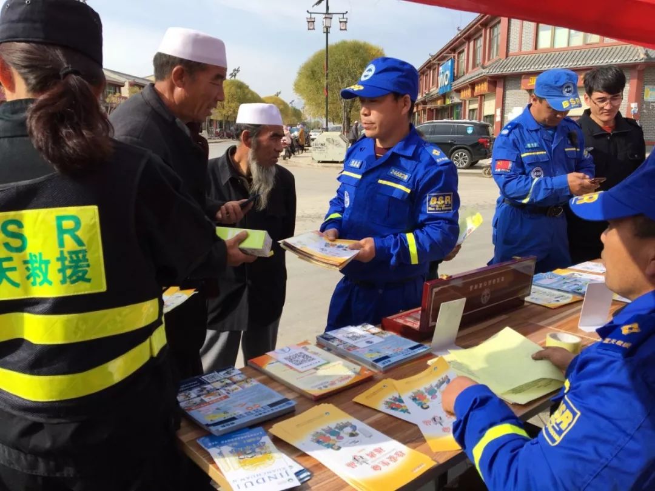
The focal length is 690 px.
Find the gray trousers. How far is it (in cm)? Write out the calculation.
Position in the image: (230, 341)
Endpoints: (201, 357), (277, 332)
Size in pixels = sqrt((277 - 201)^2 + (357 - 332)^2) = 80 px
Real size: about 31.5 cm
Distance from the camera = focal length * real size / size in pixels = 690 * 31.5 / 80 = 271.7 cm
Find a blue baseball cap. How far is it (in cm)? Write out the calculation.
Position in the image: (385, 80)
Endpoints: (341, 90), (418, 74)
Size in pixels = sqrt((418 - 341)^2 + (90 - 74)^2) = 79 px
Real size: about 26.2 cm
Distance from the camera = focal length * real size / size in pixels = 690 * 26.2 / 79 = 228.8 cm
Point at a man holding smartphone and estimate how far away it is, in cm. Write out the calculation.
Position in the image: (267, 213)
Endpoints: (231, 365), (263, 105)
Size in pixels = sqrt((263 - 231)^2 + (365 - 105)^2) = 262 px
Real size: about 102.5 cm
Distance from the camera = focal length * real size / size in pixels = 690 * 102.5 / 262 = 269.9 cm
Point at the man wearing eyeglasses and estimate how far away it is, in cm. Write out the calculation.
Position in the image: (605, 152)
Endpoints: (587, 260), (617, 67)
Size in pixels = sqrt((617 - 587)^2 + (260 - 67)^2) = 195 px
Real size: about 92.3 cm
Distance from the camera = focal length * real size / size in pixels = 690 * 92.3 / 195 = 326.6 cm
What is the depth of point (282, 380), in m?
1.896
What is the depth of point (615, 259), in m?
1.482
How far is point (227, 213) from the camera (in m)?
2.300
